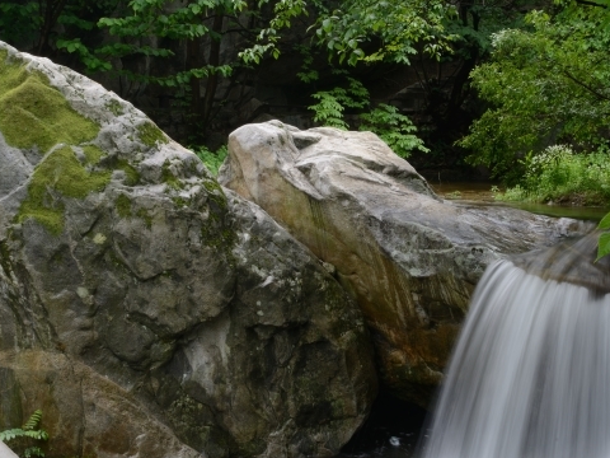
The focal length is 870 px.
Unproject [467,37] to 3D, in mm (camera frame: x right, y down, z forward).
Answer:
(2957, -3493, 15608)

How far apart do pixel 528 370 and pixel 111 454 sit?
318 cm

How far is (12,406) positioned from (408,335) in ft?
10.5

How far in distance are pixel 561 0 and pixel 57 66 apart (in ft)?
13.4

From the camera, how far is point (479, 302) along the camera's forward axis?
7180 millimetres

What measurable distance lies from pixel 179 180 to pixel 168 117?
1035 cm

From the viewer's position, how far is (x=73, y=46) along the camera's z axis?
14.3 m

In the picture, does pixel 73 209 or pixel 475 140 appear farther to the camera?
pixel 475 140

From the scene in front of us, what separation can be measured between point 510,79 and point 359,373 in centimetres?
302

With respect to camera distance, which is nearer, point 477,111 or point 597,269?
point 597,269

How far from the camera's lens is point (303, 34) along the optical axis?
16855mm

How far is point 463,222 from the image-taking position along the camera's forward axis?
25.7 feet

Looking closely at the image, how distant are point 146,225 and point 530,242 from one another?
11.0 ft

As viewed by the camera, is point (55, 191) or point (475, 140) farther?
point (475, 140)

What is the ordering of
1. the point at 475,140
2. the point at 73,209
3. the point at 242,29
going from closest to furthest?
the point at 73,209 < the point at 475,140 < the point at 242,29

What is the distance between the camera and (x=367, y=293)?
7.79m

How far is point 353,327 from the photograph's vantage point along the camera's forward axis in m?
7.70

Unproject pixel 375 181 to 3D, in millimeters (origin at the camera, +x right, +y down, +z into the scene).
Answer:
(677, -455, 8277)

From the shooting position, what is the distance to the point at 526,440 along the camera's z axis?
6.65 m

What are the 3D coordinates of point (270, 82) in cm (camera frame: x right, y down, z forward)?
(-67, -293, 1744)

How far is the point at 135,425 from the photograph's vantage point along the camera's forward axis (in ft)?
21.8

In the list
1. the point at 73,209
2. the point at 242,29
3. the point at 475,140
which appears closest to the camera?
the point at 73,209

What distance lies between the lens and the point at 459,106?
1761 centimetres
